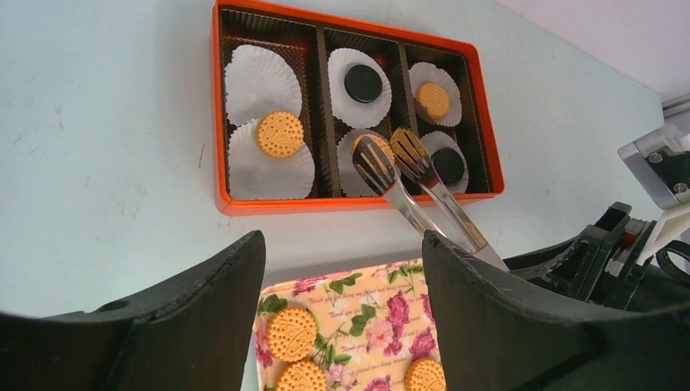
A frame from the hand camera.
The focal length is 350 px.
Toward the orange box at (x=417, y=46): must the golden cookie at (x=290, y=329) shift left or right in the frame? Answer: right
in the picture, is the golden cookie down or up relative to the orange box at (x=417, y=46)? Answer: down
